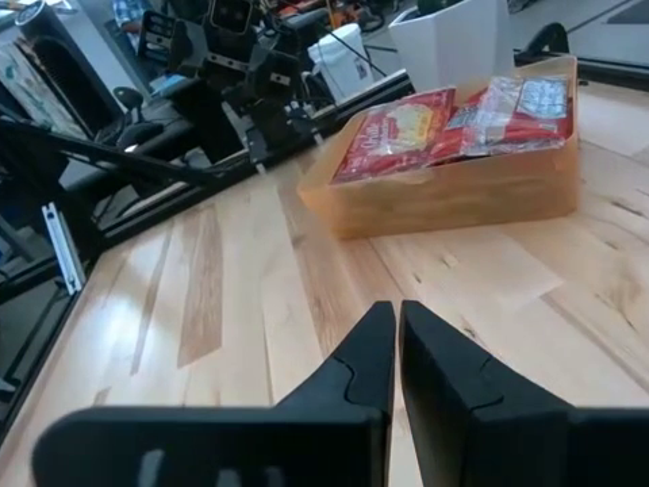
In the direction the gripper is pointing, how far off is the red popcorn bag @ (402, 126)? Measure in centimetres. Round it. Leave out the unit.
Answer: 35
Where is the red popcorn bag @ (402, 126) left-right relative to the gripper fingers, and how far? Measure in centimetres. Round it. Leave out the unit. Positive means right.
Answer: 4
